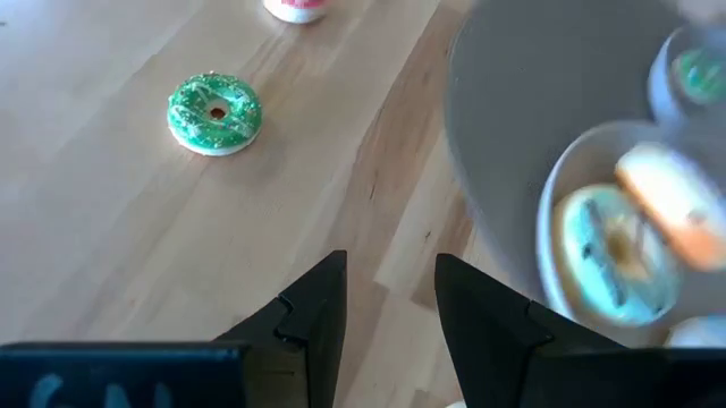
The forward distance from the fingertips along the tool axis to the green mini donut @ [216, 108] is 0.11 m.
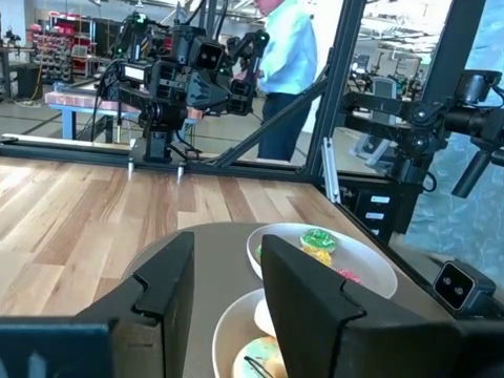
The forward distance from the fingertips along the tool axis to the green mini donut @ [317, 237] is 0.35 m.
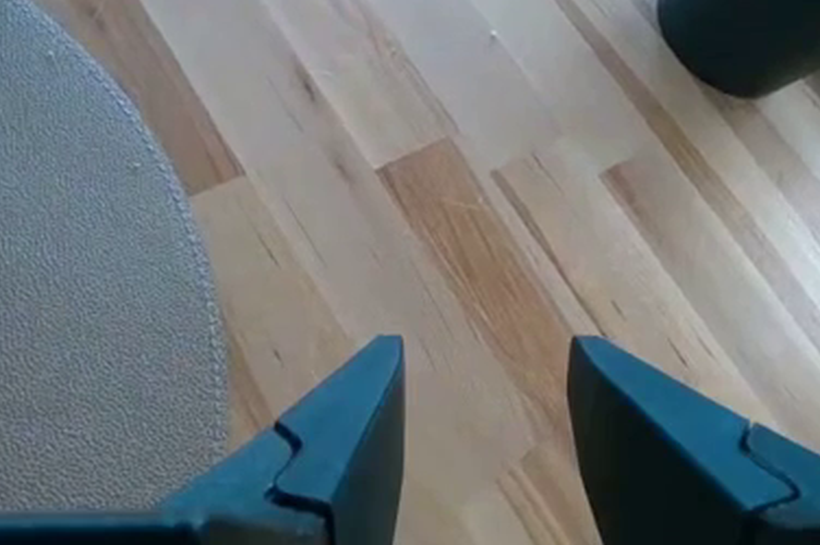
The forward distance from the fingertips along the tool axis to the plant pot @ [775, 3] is 0.22 m.
